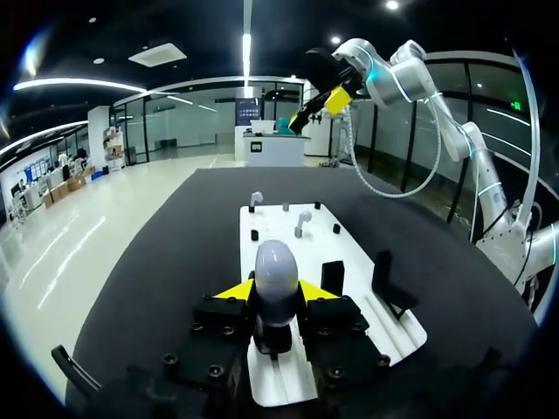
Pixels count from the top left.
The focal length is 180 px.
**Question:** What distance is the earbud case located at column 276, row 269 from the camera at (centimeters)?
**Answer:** About 9.1 cm.

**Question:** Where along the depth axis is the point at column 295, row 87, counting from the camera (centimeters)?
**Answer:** About 417.5 cm.

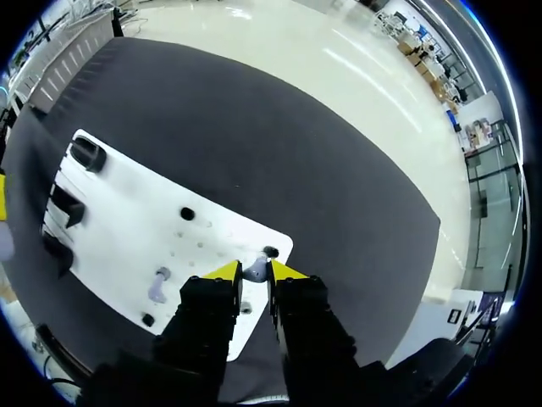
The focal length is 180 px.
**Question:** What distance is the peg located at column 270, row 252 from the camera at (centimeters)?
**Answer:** About 15.5 cm.

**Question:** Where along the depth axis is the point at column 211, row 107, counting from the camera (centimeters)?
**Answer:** About 17.4 cm.

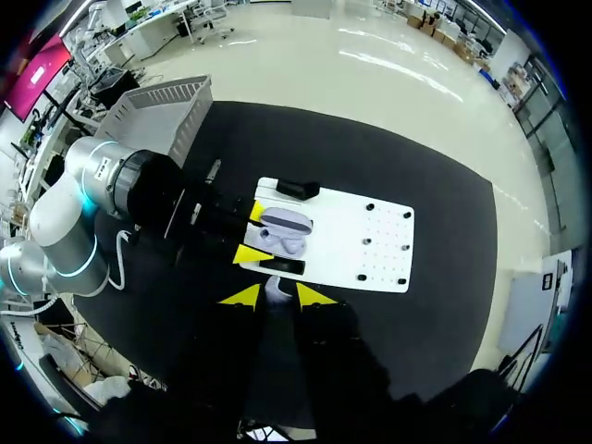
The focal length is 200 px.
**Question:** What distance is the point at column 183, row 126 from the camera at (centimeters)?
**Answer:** About 31.2 cm.

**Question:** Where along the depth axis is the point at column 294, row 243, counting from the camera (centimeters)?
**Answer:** About 17.4 cm.

